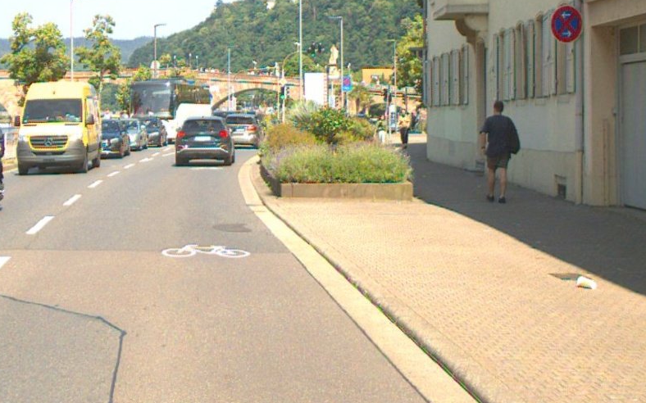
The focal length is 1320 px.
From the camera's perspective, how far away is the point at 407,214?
20.8 meters

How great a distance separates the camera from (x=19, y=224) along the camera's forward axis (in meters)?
18.4

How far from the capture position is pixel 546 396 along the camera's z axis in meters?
7.29

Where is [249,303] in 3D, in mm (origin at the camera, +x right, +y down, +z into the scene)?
(-611, 799, 10955)

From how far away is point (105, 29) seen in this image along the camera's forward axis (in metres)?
78.6

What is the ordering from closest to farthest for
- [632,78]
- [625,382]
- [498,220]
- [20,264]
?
[625,382] → [20,264] → [498,220] → [632,78]

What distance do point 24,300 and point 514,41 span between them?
1908 centimetres

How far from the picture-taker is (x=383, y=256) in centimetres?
1428

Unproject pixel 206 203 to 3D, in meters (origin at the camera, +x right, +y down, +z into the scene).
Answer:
(-2.07, 0.04, 23.57)

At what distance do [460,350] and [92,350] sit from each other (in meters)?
2.38

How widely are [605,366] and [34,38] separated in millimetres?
61383

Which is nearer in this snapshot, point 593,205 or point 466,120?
point 593,205

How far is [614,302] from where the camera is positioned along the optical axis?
36.4ft

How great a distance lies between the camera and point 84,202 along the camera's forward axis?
23126 mm

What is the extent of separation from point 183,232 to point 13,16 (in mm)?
51560

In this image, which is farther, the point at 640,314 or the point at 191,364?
the point at 640,314

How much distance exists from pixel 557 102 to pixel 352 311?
14.1 metres

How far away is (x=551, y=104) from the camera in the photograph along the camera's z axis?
968 inches

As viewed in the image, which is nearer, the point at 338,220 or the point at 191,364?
the point at 191,364

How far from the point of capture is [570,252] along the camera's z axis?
15.3m

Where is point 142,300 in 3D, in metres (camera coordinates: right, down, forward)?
(-1.49, 0.78, 10.91)

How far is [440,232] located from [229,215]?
4777mm

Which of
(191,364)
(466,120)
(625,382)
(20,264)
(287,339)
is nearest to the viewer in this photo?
(625,382)
